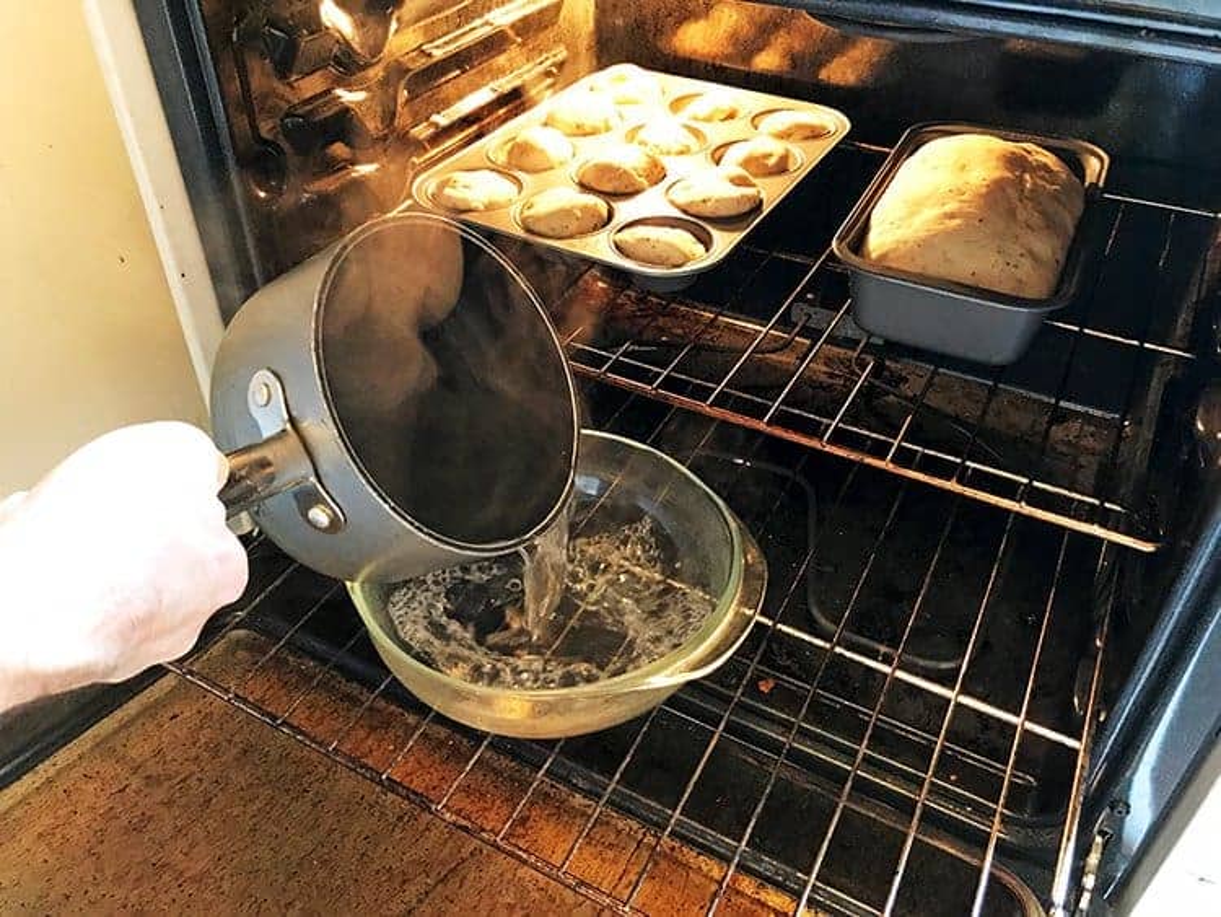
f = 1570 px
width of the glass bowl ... 211 mm
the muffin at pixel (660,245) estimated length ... 59 mm
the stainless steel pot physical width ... 185 mm
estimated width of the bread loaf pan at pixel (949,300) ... 149 mm
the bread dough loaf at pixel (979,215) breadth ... 127 mm
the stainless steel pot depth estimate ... 857 mm
